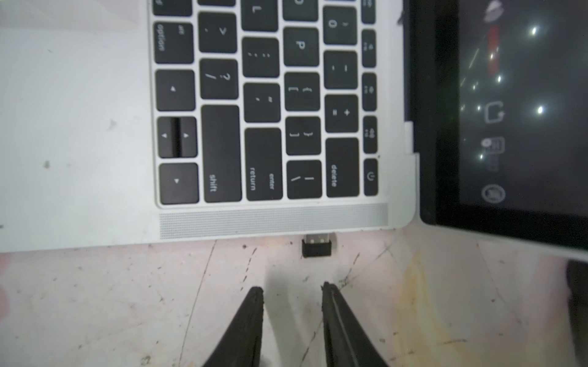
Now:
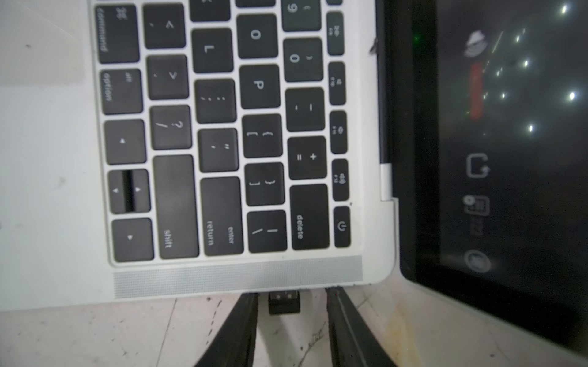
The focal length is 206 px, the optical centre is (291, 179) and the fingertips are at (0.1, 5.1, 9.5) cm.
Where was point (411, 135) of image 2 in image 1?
[432, 95]
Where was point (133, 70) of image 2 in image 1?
[185, 23]
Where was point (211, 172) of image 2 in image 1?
[255, 122]
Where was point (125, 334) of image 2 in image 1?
[162, 280]
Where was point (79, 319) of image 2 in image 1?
[117, 265]
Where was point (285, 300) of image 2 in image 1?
[318, 243]
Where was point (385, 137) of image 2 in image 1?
[408, 98]
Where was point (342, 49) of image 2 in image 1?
[373, 19]
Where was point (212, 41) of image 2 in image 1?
[260, 3]
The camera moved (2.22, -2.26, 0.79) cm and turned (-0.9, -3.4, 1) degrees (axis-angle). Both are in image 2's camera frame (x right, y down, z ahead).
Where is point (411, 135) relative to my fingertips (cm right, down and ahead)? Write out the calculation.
Same point in image 1: (432, 95)
Lens distortion: small
Corrected for the turn = (432, 95) rotated by (0.9, 3.4, -1) degrees = (450, 85)
Disparity in y = 85 - 135 = -50 px
Pixels from centre = 85 - 179 = -94 px
Depth = (focal length * move down - pixels from centre * move ahead) / disparity = (206 * (-2.26) - (-94) * 0.79) / (-50) = (-465.56 - (-74.26)) / (-50) = -391.3 / (-50) = 7.8 cm
Right of the camera = (x - centre x) * depth / focal length = (411 - 291) * 7.8 / 206 = 4.5 cm
Down from the camera = (y - centre y) * depth / focal length = (135 - 179) * 7.8 / 206 = -1.7 cm
From the fingertips = (right, down, depth) - fingertips = (4.5, -1.7, 7.8) - (0.1, 5.1, 9.5) = (4.4, -6.8, -1.7) cm
Would closing now pinch that exact spot? no
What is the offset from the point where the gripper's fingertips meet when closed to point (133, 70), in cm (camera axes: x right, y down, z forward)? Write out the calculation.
Same point in image 1: (185, 23)
Lens distortion: small
Corrected for the turn = (185, 23) rotated by (0.9, 3.4, -1) degrees = (196, 24)
Disparity in x = 196 - 133 = 63 px
Pixels from centre = 196 - 291 = -95 px
Depth = (focal length * move right - pixels from centre * move ahead) / disparity = (206 * 2.22 - (-95) * 0.79) / 63 = (457.32 - (-75.05)) / 63 = 532.37 / 63 = 8.5 cm
Right of the camera: about -6.5 cm
Down from the camera: about -4.2 cm
From the fingertips = (right, down, depth) - fingertips = (-6.5, -4.2, 8.5) - (0.1, 5.1, 9.5) = (-6.6, -9.3, -1.0) cm
Would closing now pinch that exact spot? no
